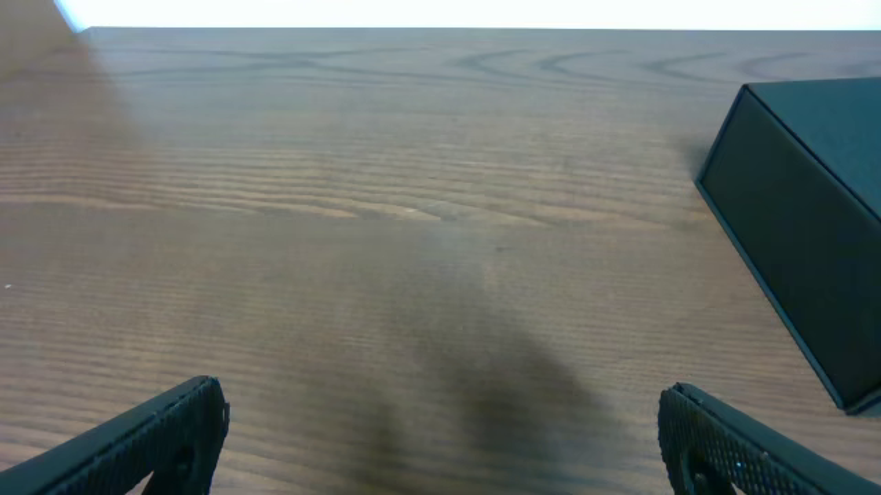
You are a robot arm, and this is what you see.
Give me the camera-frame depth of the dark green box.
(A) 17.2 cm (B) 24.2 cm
(B) 24.2 cm
